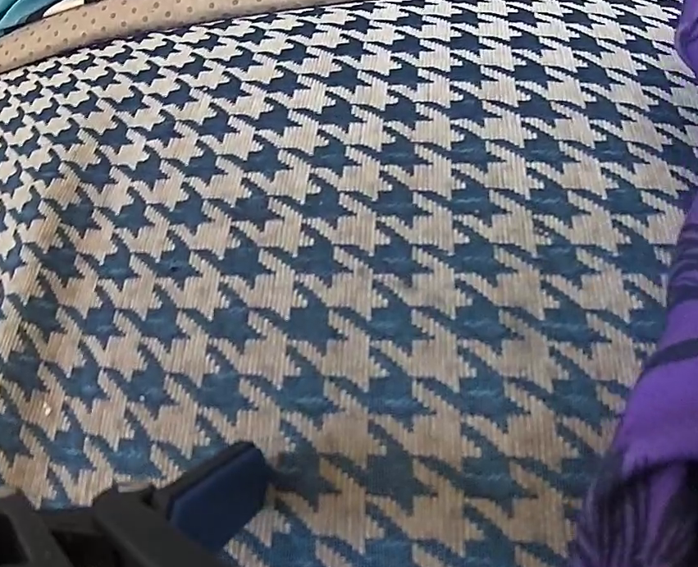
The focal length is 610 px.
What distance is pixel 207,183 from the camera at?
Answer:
~8.7 inches.
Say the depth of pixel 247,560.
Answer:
~5.7 inches.
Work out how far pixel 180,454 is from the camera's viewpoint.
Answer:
~6.4 inches.
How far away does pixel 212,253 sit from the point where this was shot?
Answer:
~8.0 inches.
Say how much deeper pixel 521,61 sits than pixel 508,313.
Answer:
~2.4 inches.
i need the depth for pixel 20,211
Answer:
~9.0 inches.
